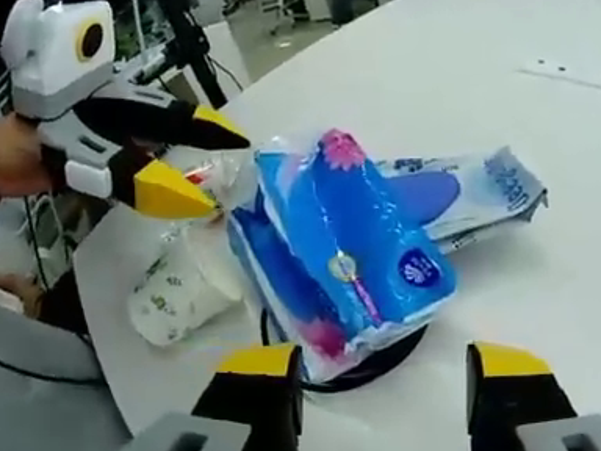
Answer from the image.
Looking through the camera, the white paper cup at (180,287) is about 8.7 inches away.
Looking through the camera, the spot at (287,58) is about 119.5 inches away.
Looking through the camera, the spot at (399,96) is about 14.6 inches away.
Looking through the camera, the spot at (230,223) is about 9.3 inches away.
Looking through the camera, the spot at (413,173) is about 10.1 inches away.
